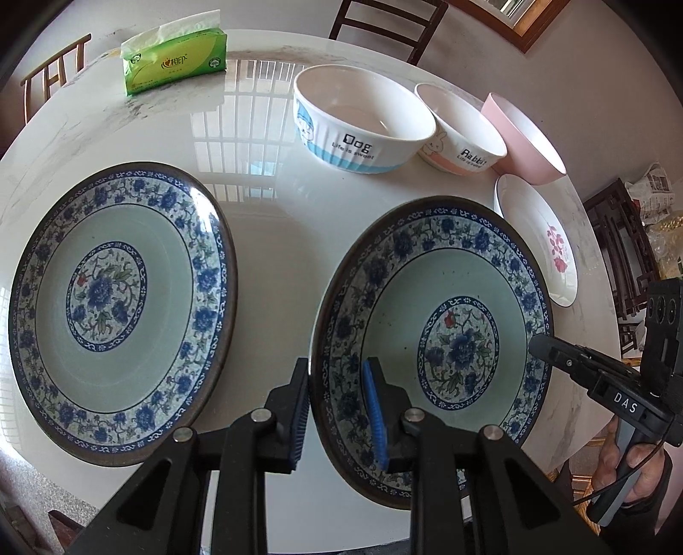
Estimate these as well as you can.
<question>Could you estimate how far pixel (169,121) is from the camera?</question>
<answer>6.9 in.</answer>
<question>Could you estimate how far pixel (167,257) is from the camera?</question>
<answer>5.4 in.</answer>
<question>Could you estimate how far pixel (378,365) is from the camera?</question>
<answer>4.5 in.</answer>
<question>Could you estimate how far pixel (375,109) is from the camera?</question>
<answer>8.0 in.</answer>
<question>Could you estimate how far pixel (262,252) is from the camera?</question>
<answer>6.4 in.</answer>
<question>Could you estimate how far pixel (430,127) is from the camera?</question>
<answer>6.6 in.</answer>
